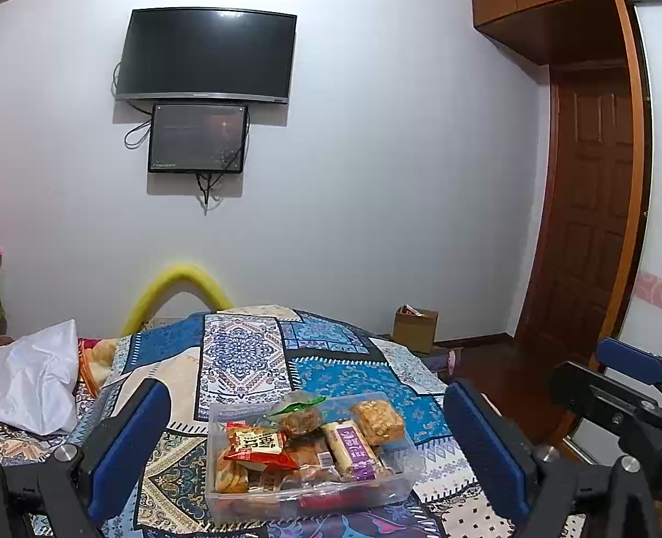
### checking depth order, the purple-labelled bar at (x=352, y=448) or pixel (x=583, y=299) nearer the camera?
The purple-labelled bar at (x=352, y=448).

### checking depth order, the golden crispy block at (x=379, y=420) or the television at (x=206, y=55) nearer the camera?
The golden crispy block.

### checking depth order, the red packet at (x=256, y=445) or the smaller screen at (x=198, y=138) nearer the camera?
The red packet.

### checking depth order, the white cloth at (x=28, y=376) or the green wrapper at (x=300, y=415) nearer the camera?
The green wrapper.

